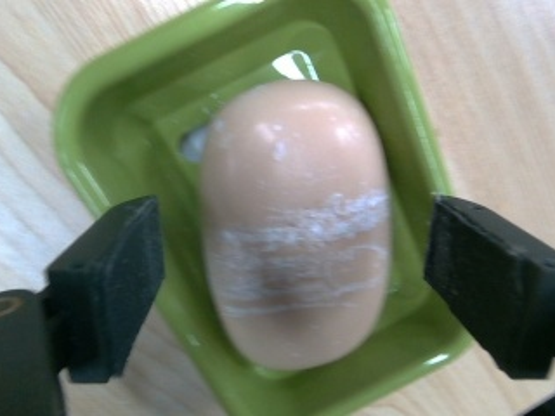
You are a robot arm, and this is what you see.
Measured from the camera, the closer of the surface at x=378, y=370 and the surface at x=547, y=215 is the surface at x=378, y=370.
Measured from the camera, the closer of the surface at x=325, y=392 and the surface at x=87, y=349 is the surface at x=87, y=349.
Measured from the camera, the closer of the surface at x=146, y=344 and the surface at x=82, y=316 is the surface at x=82, y=316.
The camera sees the surface at x=491, y=333 at a depth of 68 millimetres.
The estimated distance from the surface at x=378, y=370 to the surface at x=87, y=349 is 95 millimetres.
